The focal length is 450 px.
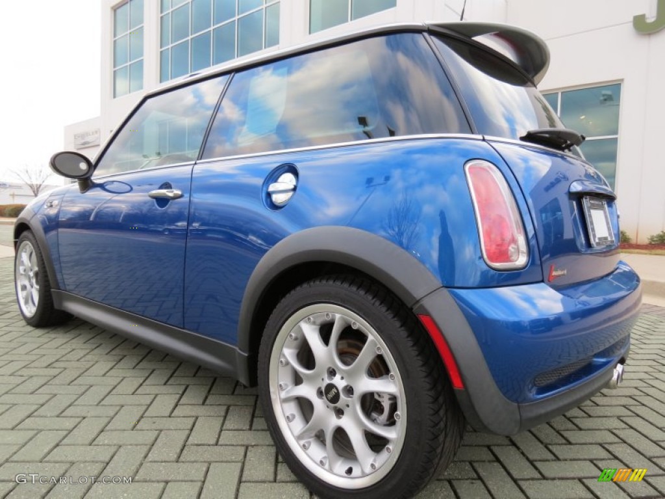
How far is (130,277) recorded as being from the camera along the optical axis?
2441 millimetres

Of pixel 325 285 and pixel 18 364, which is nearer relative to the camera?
pixel 325 285

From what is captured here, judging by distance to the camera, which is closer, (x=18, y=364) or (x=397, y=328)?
(x=397, y=328)

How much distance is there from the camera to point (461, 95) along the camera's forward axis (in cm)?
155

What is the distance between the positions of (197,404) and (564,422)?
184 cm

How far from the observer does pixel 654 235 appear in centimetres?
981

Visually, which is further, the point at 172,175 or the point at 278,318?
the point at 172,175

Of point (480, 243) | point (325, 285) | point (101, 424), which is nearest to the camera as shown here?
point (480, 243)

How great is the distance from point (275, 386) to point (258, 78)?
1453mm

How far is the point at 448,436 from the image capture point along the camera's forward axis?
1340mm

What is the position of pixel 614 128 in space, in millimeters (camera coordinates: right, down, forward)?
(6598, -2817, 10414)

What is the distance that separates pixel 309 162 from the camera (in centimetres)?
168

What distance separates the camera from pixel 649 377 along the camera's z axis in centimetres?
282

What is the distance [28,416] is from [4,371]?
0.80 meters

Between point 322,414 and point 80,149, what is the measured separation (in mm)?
32557

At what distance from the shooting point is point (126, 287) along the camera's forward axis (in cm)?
250

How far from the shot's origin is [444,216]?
1.33m

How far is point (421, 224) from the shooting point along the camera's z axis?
1354mm

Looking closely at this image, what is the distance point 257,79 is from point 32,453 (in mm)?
1925

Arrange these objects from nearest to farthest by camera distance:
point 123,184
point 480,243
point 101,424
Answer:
point 480,243 < point 101,424 < point 123,184

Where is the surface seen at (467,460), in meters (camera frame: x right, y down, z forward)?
(0.56, 0.87, 1.84)

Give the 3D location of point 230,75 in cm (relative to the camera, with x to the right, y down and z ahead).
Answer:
(-53, -91, 232)

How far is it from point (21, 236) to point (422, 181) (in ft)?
12.1
